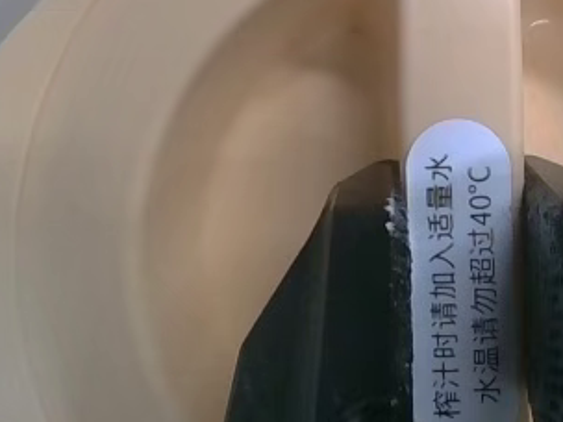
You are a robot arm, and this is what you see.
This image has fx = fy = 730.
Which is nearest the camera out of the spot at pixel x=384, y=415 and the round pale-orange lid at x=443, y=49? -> spot at pixel x=384, y=415
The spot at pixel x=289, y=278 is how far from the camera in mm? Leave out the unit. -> 74
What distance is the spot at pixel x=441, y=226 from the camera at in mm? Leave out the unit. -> 88
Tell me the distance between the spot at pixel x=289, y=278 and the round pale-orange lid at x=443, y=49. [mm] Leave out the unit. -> 39
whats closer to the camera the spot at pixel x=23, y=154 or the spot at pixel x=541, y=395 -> spot at pixel x=541, y=395
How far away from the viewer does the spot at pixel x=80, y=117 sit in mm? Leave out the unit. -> 106
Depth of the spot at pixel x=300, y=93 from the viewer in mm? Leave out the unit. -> 112
